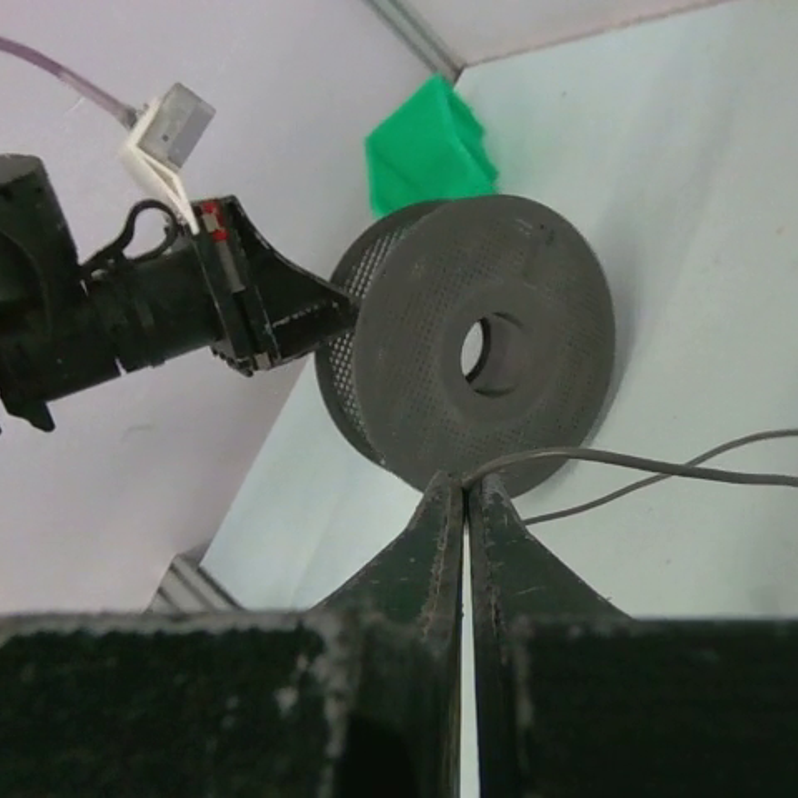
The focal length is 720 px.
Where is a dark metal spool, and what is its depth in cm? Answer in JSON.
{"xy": [482, 258], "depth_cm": 43.7}
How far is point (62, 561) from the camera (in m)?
0.78
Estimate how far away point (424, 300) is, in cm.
42.2
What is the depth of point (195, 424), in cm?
85.0
